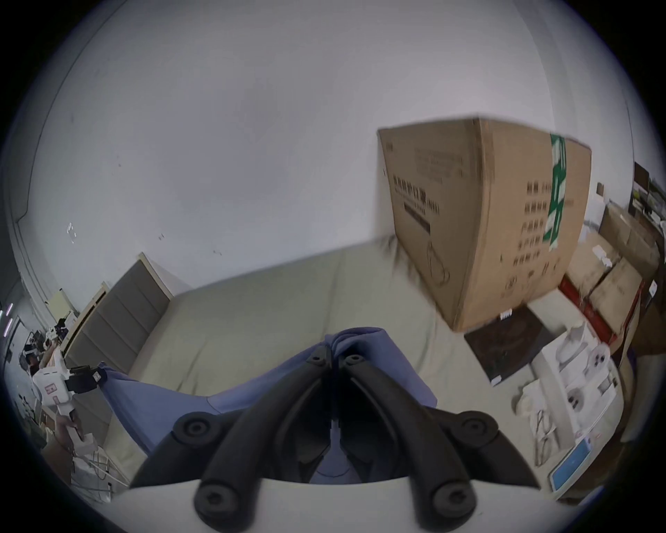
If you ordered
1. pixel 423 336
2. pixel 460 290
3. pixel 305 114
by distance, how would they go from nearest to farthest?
pixel 460 290, pixel 423 336, pixel 305 114

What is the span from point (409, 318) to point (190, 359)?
81.5 centimetres

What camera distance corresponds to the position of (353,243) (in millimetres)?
983

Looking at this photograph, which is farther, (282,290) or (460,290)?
(282,290)

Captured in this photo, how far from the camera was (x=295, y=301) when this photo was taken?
73.1 centimetres

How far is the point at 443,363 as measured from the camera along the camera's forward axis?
0.398 m

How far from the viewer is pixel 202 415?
4.9 cm

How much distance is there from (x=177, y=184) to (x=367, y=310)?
1052mm

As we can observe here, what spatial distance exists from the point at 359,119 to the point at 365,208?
40.3 cm

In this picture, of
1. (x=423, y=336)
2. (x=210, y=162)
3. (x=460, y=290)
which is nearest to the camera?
(x=460, y=290)

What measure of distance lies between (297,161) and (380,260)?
0.549 meters

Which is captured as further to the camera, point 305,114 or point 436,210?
point 305,114

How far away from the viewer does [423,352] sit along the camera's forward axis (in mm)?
439

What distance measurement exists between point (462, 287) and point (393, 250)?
0.463m

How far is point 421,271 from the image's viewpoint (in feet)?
2.174

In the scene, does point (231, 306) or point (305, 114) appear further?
point (231, 306)

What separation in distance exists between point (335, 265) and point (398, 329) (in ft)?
1.391

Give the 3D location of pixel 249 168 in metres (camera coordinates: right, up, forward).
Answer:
(-0.362, 0.431, 0.742)

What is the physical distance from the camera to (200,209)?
2.671 ft

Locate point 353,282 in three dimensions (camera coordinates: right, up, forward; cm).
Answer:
(7.8, -6.1, 73.6)

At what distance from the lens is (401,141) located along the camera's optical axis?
1.685ft

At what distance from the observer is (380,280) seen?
27.90 inches

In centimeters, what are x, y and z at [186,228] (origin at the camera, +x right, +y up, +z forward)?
(-79.3, 20.7, 85.9)
